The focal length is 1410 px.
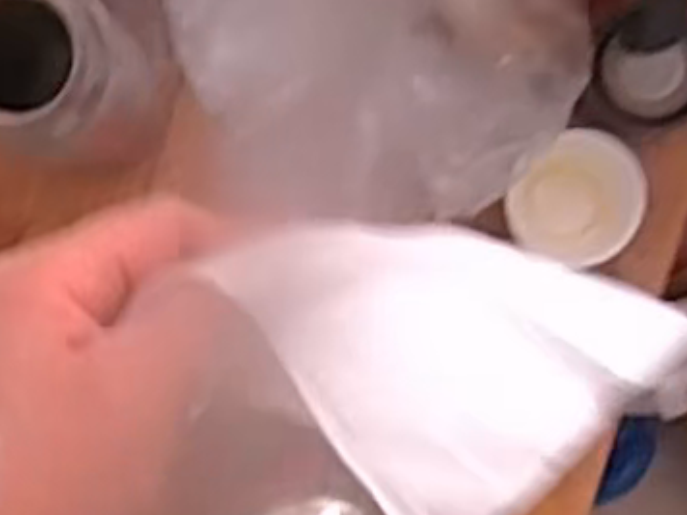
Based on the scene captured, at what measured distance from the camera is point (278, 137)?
82.7 centimetres

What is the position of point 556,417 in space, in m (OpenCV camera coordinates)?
(0.063, 0.048, 0.420)

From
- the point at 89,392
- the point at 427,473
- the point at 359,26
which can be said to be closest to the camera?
the point at 89,392

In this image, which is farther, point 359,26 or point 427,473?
point 359,26

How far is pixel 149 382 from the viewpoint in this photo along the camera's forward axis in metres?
0.355

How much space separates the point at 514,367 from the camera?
0.420 meters

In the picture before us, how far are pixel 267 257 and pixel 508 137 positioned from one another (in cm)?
38.2

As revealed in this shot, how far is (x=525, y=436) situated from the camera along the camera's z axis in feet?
1.348

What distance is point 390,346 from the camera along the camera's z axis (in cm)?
39.8

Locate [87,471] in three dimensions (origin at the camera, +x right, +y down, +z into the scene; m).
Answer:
(-0.064, 0.054, 0.348)

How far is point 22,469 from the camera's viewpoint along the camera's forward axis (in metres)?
0.341

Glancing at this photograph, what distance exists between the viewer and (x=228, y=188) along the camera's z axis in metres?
0.833

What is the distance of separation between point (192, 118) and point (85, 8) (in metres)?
0.205

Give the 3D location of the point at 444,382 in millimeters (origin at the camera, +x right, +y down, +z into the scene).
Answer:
(29, 36, 404)

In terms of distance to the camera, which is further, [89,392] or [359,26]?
[359,26]

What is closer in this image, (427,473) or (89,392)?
(89,392)

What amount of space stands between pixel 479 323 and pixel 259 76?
428mm

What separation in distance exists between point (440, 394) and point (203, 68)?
455 millimetres

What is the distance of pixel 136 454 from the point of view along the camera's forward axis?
35.7 centimetres

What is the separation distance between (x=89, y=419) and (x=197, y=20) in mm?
490

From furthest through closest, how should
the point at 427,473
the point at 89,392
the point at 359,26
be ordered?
the point at 359,26 > the point at 427,473 > the point at 89,392

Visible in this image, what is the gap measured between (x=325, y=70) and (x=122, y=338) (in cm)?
45.9

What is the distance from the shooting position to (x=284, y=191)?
2.736 ft
